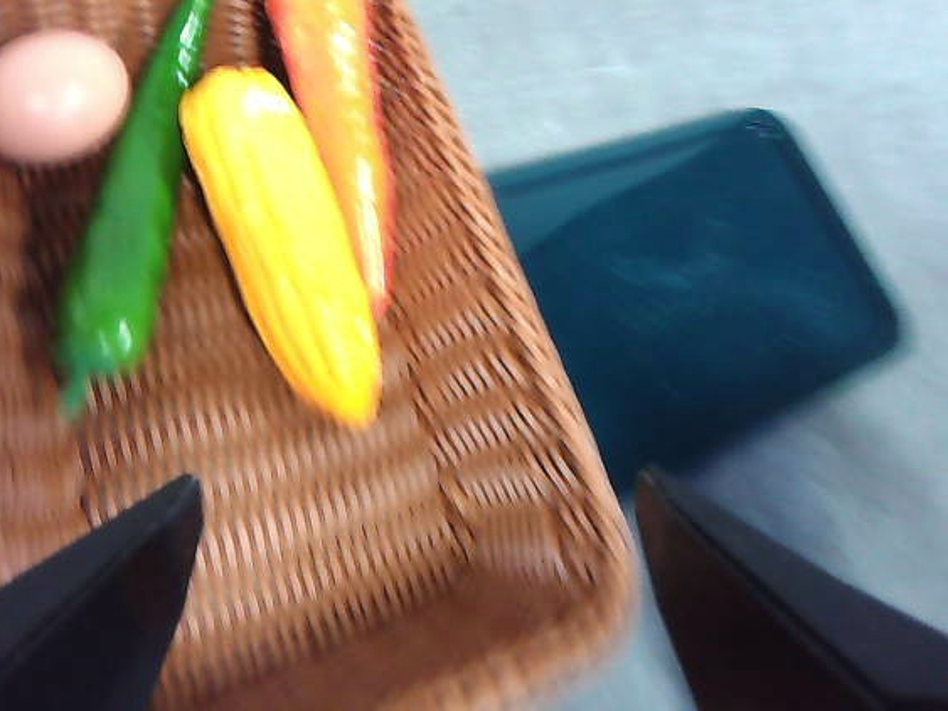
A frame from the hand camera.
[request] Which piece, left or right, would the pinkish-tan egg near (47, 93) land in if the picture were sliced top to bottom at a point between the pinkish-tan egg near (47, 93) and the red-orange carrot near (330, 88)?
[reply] Left
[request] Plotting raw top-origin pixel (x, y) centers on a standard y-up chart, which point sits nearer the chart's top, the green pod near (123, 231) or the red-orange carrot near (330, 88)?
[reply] The green pod
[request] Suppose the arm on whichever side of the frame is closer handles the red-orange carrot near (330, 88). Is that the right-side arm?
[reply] No
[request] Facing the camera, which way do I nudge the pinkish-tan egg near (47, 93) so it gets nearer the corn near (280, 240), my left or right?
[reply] Left
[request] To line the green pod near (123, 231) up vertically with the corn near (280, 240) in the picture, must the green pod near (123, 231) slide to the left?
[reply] No
